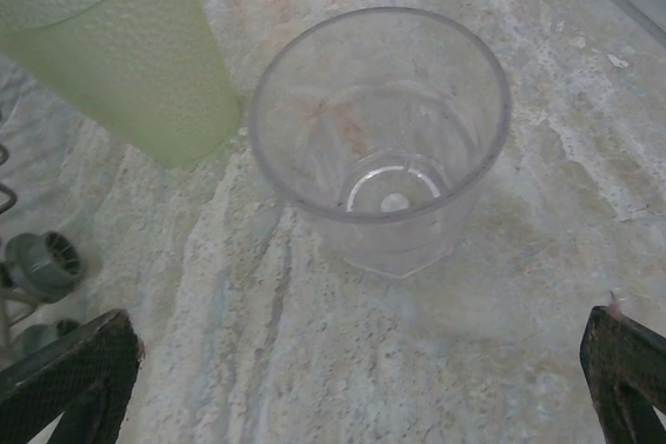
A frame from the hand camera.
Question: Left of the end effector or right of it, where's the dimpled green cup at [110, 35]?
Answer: left

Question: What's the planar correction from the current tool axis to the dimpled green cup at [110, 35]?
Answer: left by 89 millimetres / up by 43 millimetres

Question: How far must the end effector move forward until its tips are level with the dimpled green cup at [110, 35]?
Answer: approximately 96 millimetres

